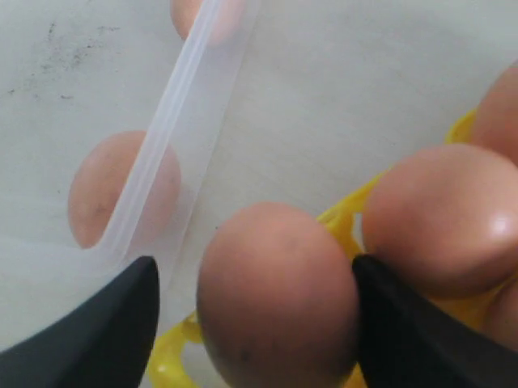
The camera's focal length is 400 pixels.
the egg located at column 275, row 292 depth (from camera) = 9.1 centimetres
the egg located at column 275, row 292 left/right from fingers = right by 0.4 centimetres
